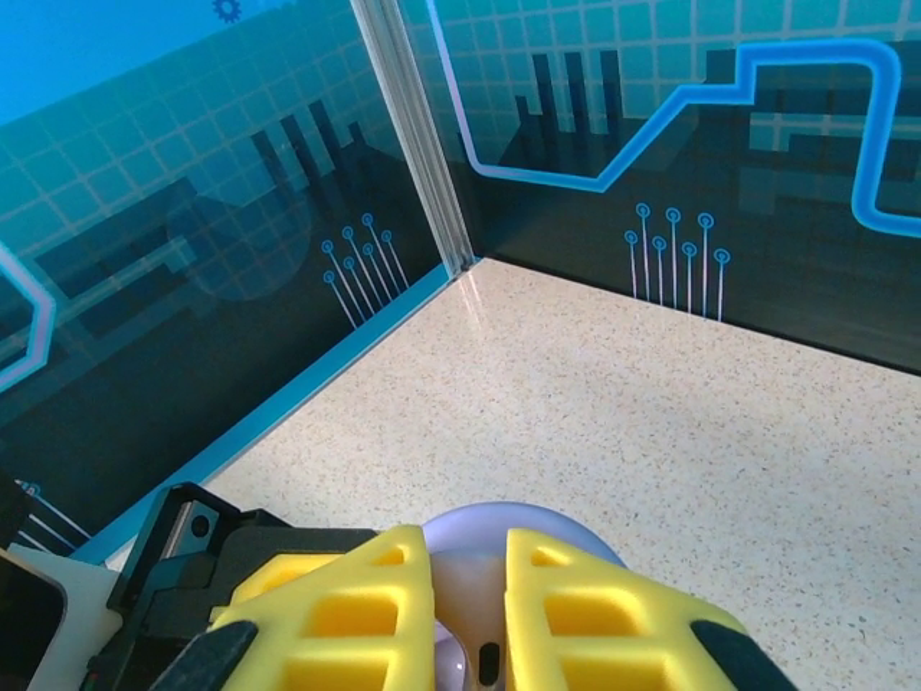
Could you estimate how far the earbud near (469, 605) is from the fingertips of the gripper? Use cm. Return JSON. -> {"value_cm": 0.8}
